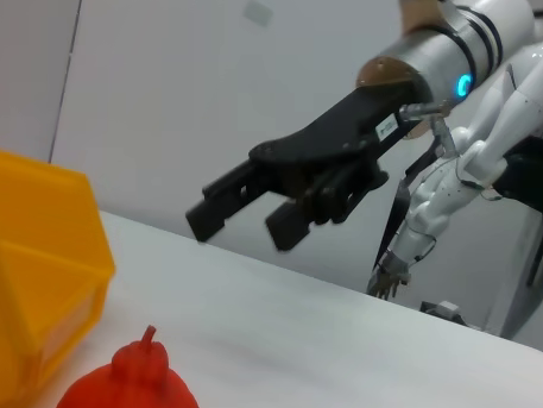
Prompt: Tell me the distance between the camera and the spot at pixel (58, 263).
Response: about 0.492 meters

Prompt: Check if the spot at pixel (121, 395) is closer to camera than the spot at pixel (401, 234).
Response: yes

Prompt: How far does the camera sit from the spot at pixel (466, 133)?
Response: about 2.031 meters

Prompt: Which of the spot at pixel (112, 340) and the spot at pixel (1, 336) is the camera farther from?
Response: the spot at pixel (112, 340)

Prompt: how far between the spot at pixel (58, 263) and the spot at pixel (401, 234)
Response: about 1.500 meters

